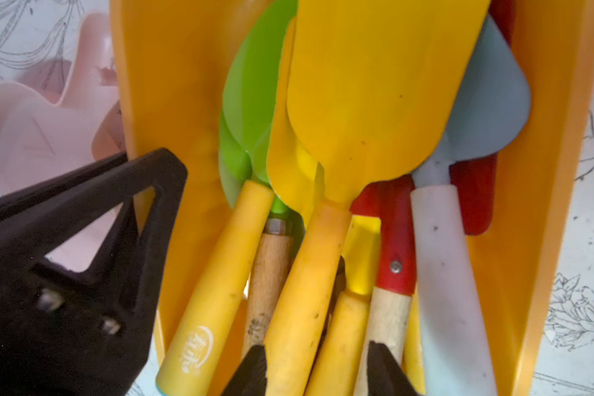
Operator: After the pink plastic scoop near (36,130) and the yellow-bladed shovel near (386,69) trade places, the yellow-bladed shovel near (386,69) ends up on which side of where it started in the image, left or right?
Robot: left
Operator: To line the pink plastic scoop near (36,130) up horizontally with the yellow-bladed shovel near (386,69) in the image, which way should it not slide, right or left?
Robot: left
